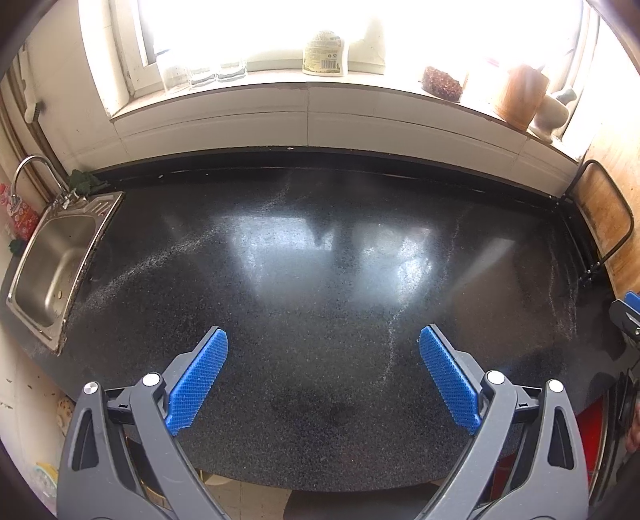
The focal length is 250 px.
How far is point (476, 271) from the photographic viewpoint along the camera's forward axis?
34.1 centimetres

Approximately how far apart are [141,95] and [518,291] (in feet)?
2.903

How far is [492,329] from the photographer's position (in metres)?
0.289

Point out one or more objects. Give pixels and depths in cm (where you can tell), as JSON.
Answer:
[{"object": "black speckled countertop", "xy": [320, 280], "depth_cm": 32.9}, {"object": "steel sink", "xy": [56, 264]}]

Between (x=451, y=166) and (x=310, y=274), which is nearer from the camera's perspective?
(x=310, y=274)

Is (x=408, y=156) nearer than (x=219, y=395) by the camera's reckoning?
No

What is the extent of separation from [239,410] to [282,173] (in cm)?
40.0

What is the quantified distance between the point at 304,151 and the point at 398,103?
0.193 metres

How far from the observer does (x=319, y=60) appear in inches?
12.07

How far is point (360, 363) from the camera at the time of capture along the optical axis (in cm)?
27.0

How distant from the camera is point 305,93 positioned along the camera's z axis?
0.337 metres

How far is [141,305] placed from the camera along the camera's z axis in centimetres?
29.4

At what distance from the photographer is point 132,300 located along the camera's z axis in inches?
11.70

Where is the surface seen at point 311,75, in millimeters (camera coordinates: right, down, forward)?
(-17, -316, 335)

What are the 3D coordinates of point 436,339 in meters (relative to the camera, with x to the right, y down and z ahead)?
(0.050, 0.035, 0.095)

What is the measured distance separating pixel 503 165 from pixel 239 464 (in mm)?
686

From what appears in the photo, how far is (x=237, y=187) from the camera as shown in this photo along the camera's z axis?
426mm
